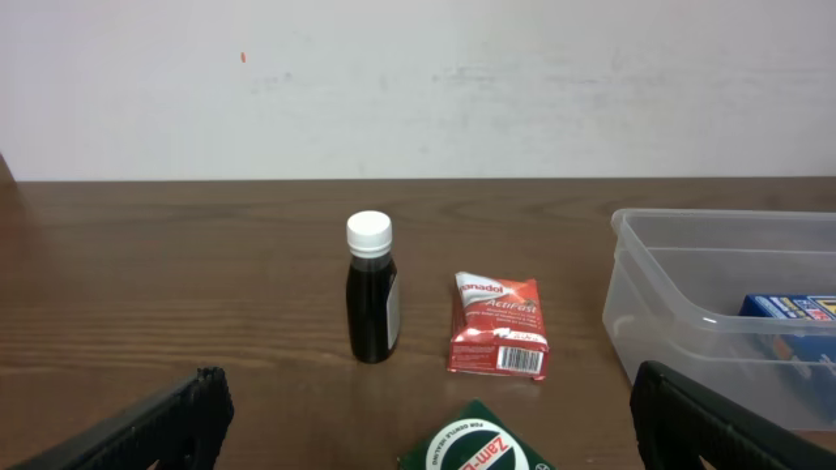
**In the wrist camera's frame, what's the left/right, up/down and forward/back translation from the container @ 698,256 to the bottle @ 372,273? Report lengths in millimetres.**
left 235 millimetres / down 10 millimetres / back 25 millimetres

**Fingers open to 50 millimetres. Is the bottle too wide for them? Reply YES or NO.**
NO

